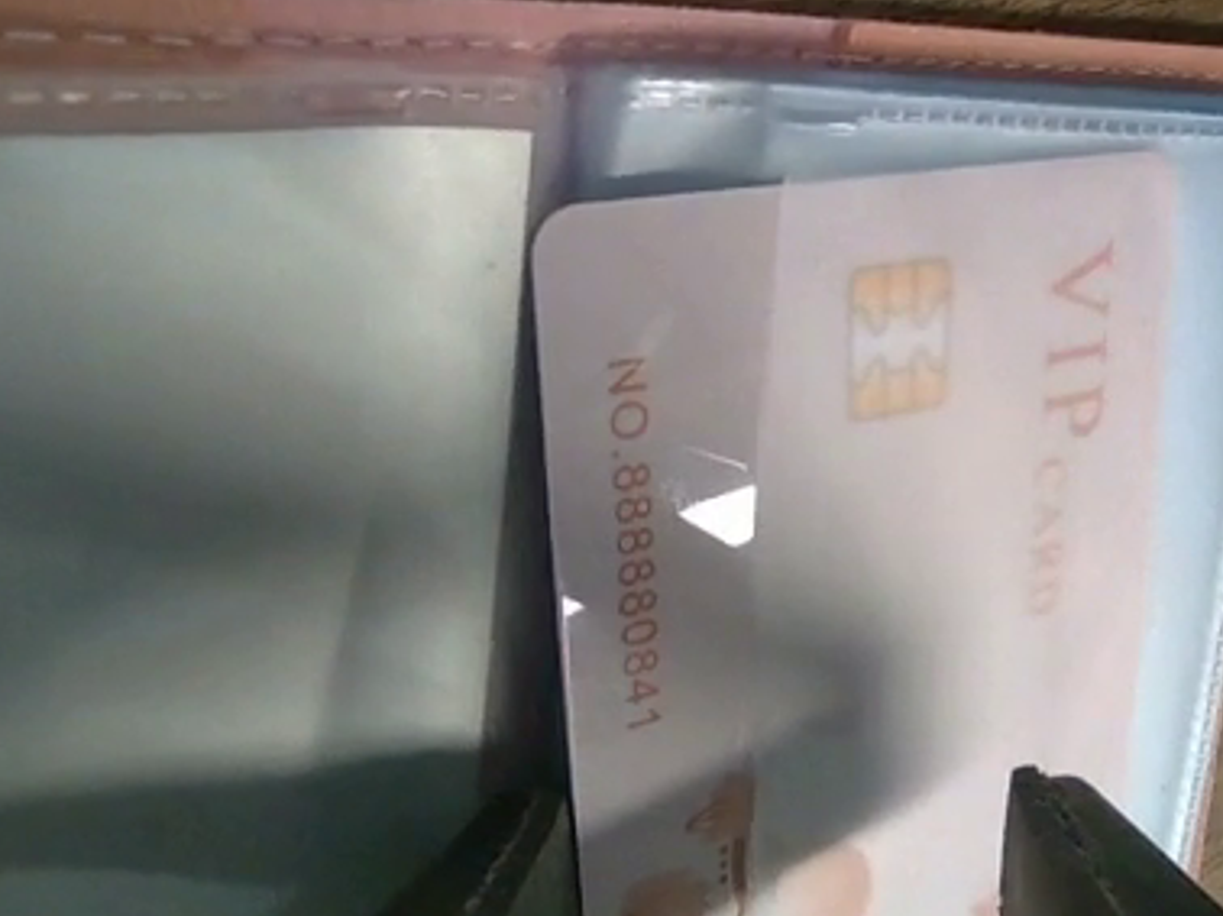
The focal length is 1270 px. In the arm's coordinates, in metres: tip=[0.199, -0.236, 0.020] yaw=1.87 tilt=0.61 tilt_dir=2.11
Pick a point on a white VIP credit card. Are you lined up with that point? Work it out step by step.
White VIP credit card: at (852, 412)
Spot straight below the gripper: (762, 822)
Offset right in the picture ≈ 0.009 m
Offset up in the picture ≈ 0.032 m
Picture right, in the arm's axes = (cos(yaw), sin(yaw)) = (cos(1.87), sin(1.87)) = (-0.295, 0.956)
Picture up, in the arm's axes = (-sin(yaw), cos(yaw)) = (-0.956, -0.295)
Move = offset right * picture right + offset up * picture up = 0.009 * (-0.295, 0.956) + 0.032 * (-0.956, -0.295) = (-0.033, -0.001) m
New position = tip + move = (0.199, -0.236) + (-0.033, -0.001) = (0.166, -0.237) m
Length of the move = sqrt((-0.033)^2 + (-0.001)^2) = 0.033 m
Lined up (within 0.02 m)? 0.033 >= 0.02, so no
